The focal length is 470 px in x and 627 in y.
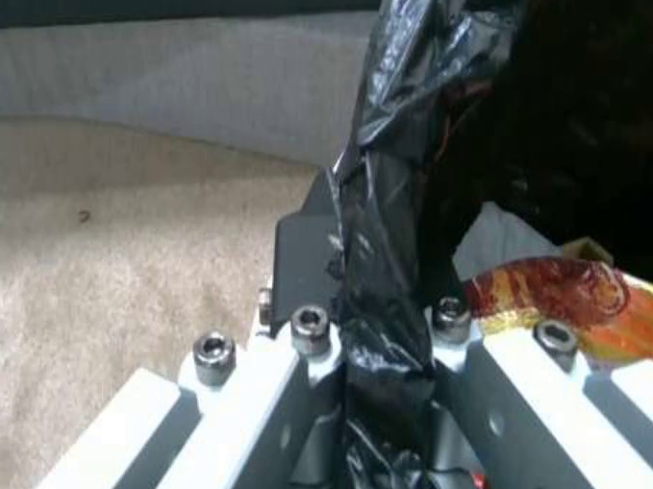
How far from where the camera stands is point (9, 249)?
0.54m

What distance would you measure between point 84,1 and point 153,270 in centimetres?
23.4

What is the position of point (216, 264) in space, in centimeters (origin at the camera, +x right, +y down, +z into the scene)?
(-13.2, 1.8, 54.8)

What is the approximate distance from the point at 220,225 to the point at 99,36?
242 millimetres

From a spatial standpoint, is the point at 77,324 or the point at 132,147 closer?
the point at 77,324

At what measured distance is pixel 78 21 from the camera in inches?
18.59

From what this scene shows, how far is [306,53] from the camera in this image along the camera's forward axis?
530 mm

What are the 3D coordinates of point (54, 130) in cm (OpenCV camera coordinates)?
(-40.9, -12.8, 66.0)

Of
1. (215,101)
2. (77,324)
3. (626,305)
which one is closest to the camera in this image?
(626,305)

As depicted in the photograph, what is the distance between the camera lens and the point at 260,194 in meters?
0.61

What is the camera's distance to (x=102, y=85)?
619 millimetres

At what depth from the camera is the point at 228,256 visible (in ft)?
1.82

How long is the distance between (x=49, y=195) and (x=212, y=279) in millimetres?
258

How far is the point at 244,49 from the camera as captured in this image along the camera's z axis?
0.54 metres

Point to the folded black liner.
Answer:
(388, 281)

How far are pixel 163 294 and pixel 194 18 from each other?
0.767 ft

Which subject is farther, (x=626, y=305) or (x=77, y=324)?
(x=77, y=324)

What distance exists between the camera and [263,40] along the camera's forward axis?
0.53 meters
